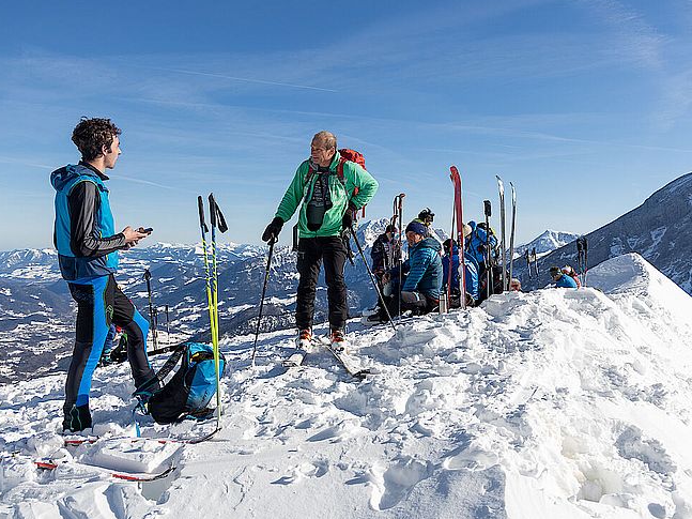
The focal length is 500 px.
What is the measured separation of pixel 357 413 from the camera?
16.1 ft

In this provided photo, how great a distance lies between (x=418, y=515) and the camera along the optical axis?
309 centimetres

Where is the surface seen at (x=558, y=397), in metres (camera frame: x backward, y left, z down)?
(-4.84, -2.10, 1.36)

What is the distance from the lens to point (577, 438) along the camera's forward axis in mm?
4162

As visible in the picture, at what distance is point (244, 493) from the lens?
11.5ft

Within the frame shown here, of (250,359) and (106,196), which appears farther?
(250,359)

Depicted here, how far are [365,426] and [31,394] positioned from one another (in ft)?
17.8

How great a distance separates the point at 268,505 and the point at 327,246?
3.66 meters

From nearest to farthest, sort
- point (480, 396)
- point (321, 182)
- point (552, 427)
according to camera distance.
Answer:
point (552, 427), point (480, 396), point (321, 182)

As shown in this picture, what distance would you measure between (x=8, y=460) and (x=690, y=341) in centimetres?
1070

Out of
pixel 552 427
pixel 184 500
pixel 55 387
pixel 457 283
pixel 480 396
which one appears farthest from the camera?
pixel 457 283

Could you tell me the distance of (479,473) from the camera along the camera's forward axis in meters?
3.35

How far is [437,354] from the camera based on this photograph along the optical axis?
6.52 m

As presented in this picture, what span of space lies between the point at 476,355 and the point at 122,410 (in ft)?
14.0

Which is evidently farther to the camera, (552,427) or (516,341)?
(516,341)

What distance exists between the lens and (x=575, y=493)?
354cm

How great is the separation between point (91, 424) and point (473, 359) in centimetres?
427

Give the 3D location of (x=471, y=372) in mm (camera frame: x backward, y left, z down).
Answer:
(-5767, -1461, 1322)

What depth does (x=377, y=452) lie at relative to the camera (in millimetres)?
3919

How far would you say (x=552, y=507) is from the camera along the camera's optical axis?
3.12 meters

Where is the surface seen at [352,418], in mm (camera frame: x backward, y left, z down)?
(-4718, -65, 1505)

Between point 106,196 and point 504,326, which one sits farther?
point 504,326

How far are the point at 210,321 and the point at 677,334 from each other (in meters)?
8.91
